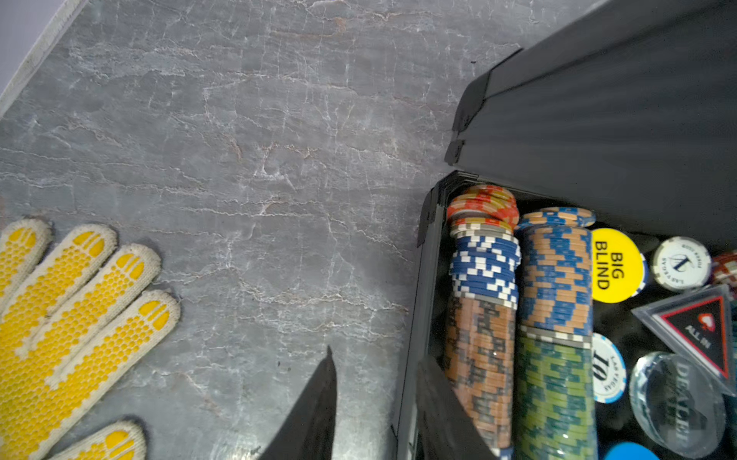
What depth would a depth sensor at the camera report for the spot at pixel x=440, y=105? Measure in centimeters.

The camera is 24.3 cm from the spot at pixel x=440, y=105.

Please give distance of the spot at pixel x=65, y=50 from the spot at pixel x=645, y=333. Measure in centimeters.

Roughly 50.5 cm in a straight line.

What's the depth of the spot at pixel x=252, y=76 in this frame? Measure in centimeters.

I'd say 23.0 cm.

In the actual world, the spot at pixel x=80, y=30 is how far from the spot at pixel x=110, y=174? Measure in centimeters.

~13.6 cm

